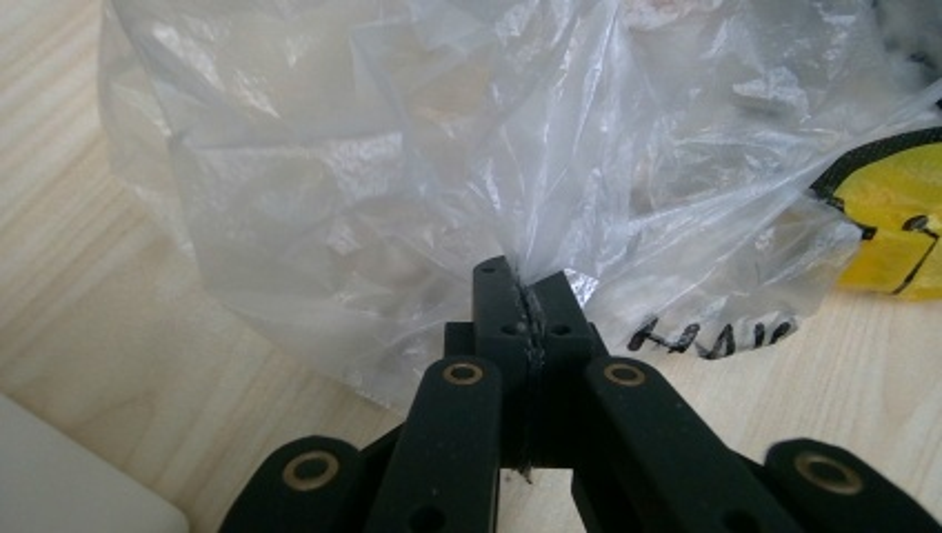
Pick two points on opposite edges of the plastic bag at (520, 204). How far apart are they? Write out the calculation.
Real size ≈ 14.3 cm
Opposite edges: (152, 204), (823, 204)
Size in the image = 823 - 152 = 671 px
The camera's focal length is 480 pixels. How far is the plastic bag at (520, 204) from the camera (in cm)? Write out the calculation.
Depth = focal length * real size / size in the image = 480 * 14.3 / 671 = 10.2 cm
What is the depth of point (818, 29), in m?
0.13
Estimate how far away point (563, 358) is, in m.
0.08
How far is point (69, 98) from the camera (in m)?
0.12
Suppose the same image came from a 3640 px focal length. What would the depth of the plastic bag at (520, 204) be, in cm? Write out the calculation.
Depth = focal length * real size / size in the image = 3640 * 14.3 / 671 = 77.6 cm
